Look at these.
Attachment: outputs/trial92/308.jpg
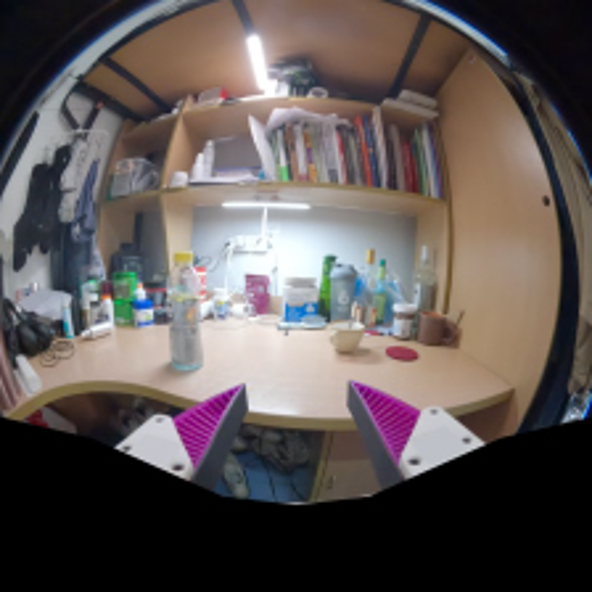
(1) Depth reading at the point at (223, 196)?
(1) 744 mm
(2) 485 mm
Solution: 1
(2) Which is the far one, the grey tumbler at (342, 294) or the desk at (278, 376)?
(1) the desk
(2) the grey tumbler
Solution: 2
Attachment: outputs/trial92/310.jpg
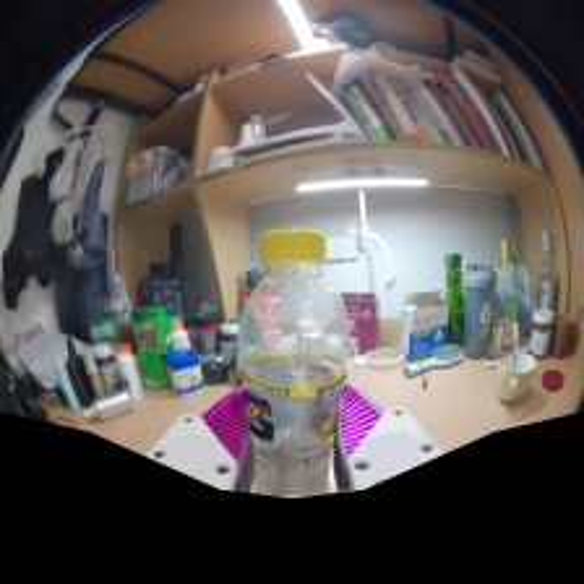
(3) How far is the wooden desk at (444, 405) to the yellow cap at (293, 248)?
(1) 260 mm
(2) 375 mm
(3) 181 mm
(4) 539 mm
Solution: 2
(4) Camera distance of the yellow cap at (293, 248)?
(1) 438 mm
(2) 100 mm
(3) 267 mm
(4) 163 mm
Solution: 2
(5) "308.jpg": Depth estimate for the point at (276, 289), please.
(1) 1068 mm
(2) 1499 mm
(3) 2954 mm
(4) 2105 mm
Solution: 1
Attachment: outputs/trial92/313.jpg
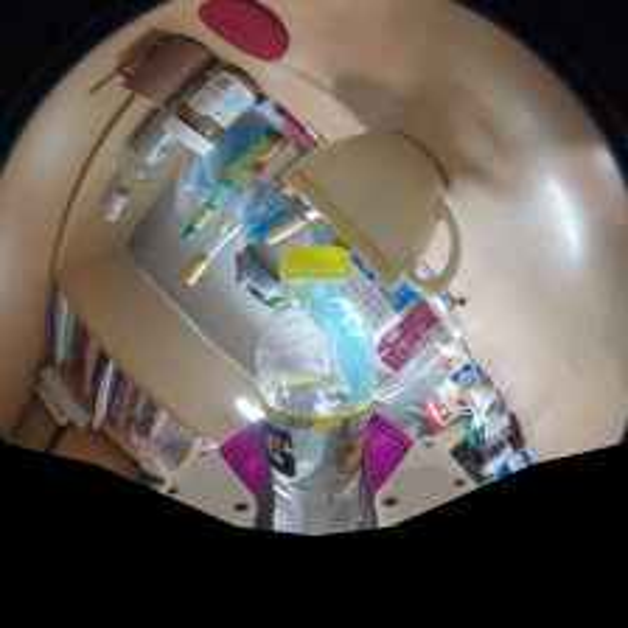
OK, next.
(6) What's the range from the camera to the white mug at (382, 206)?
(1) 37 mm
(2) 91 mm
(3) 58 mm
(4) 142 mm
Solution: 2
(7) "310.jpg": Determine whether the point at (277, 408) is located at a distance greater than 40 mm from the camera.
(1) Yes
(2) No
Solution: 1
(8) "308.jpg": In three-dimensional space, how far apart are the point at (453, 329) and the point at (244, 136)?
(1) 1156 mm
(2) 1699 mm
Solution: 1
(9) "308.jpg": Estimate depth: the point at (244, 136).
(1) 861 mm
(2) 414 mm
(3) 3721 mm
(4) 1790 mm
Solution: 1
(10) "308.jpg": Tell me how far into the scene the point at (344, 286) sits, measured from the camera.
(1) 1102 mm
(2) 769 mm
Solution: 2
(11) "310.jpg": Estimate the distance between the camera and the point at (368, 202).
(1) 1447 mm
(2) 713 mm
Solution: 2
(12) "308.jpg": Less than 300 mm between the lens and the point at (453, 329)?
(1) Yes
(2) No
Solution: 2
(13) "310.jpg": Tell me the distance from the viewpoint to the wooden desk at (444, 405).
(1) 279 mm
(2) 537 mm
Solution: 1
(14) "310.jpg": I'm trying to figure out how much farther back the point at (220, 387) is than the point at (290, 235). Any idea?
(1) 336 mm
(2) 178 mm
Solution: 1
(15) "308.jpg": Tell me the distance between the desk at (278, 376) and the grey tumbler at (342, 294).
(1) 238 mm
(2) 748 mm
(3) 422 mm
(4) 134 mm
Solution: 3
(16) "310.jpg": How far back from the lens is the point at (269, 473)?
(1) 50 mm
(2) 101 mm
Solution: 2
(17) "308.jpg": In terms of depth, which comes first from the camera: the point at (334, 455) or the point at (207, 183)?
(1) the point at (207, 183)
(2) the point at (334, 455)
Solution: 2
